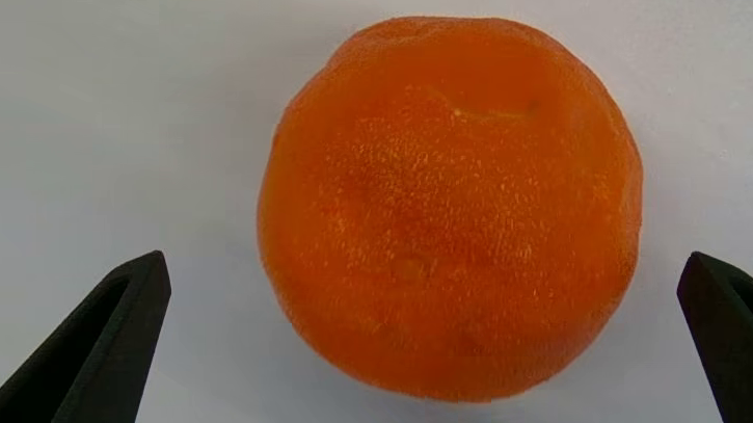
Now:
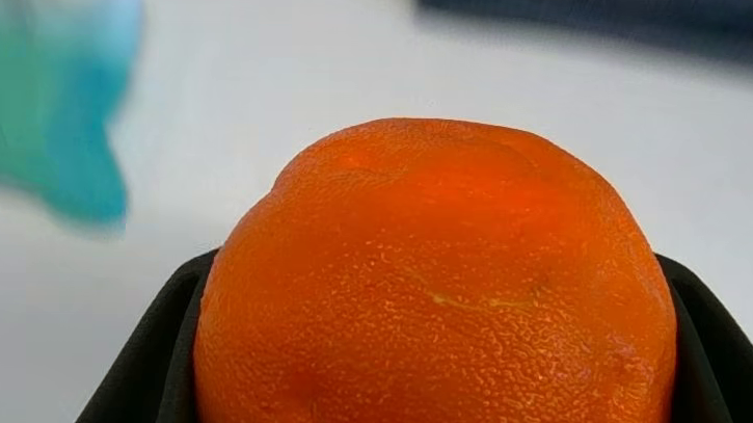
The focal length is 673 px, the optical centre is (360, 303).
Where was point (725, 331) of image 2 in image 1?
on the gripper
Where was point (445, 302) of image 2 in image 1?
moved
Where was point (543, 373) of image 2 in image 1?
moved
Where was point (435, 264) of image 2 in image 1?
moved
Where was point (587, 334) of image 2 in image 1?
moved
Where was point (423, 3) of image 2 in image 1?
out of view
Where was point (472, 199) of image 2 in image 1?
moved
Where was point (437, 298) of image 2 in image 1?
moved
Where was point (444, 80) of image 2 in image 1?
out of view
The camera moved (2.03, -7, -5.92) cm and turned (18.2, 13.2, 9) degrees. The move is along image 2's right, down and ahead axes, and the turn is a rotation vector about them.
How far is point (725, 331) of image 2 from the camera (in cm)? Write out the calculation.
Match in image 1: it moves with the camera, so can't triangulate
Estimated depth ~ 10.2 cm
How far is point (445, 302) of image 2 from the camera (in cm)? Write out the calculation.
Match in image 1: it moved, so can't triangulate
Estimated depth ~ 8.0 cm
